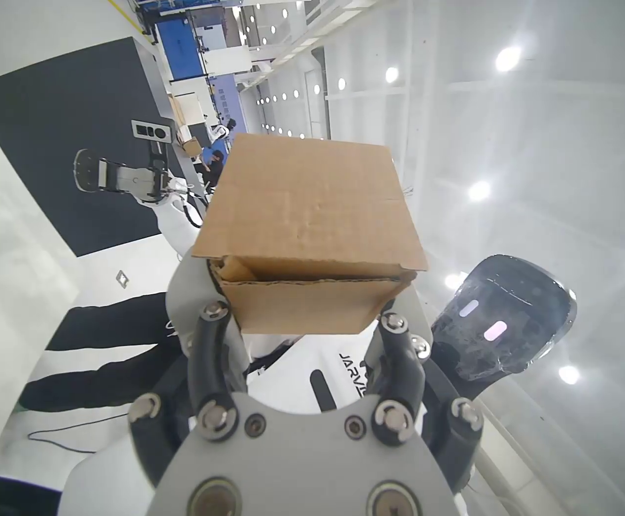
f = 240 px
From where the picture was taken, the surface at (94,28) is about 2.34 m away.
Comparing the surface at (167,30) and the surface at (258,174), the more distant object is the surface at (167,30).
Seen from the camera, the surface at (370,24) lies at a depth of 5.08 m.
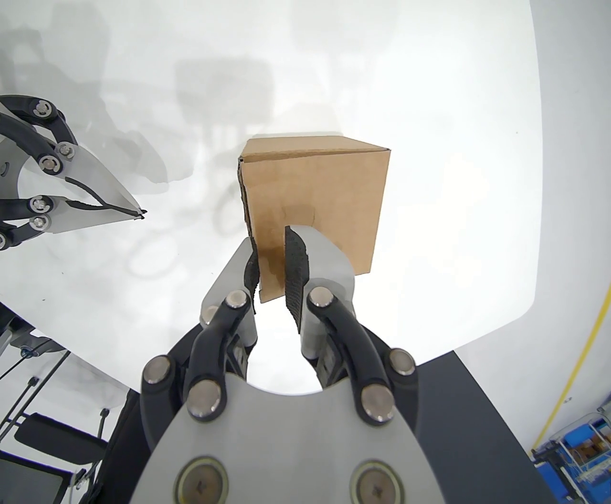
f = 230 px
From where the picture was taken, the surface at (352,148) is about 0.11 m away.
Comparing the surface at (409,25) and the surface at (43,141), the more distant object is the surface at (409,25).
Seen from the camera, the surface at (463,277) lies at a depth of 0.28 m.
